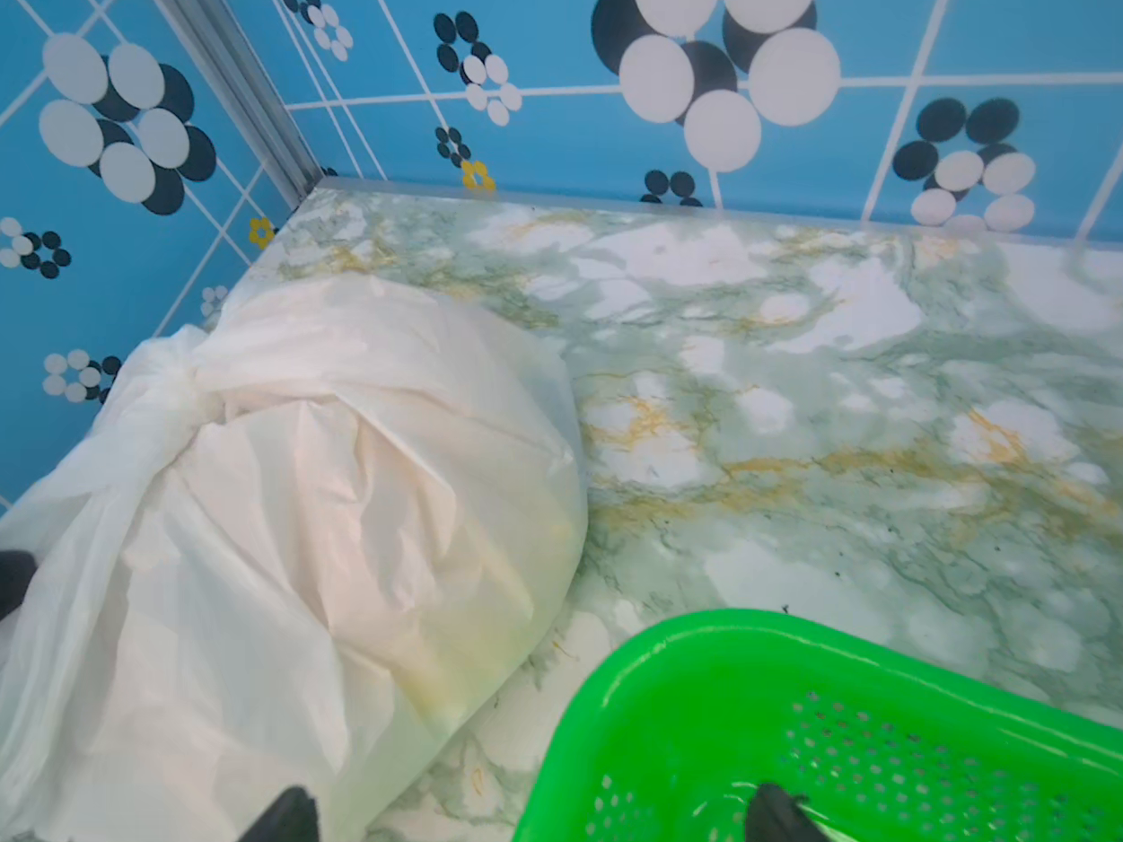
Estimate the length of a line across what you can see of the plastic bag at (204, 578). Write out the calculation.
Real span ≈ 21.6 cm
Opposite edges: (4, 516), (508, 674)
Span in pixels = √((508 − 4)² + (674 − 516)²) = 528 px
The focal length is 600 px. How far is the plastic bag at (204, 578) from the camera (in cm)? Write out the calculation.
Distance from the camera = focal length × real span / span in pixels = 600 × 21.6 / 528 = 24.5 cm
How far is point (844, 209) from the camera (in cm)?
42.6
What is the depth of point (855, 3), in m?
0.335
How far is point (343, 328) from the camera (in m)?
0.267
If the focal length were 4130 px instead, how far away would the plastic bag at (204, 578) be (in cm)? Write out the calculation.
Distance from the camera = focal length × real span / span in pixels = 4130 × 21.6 / 528 = 169.0 cm
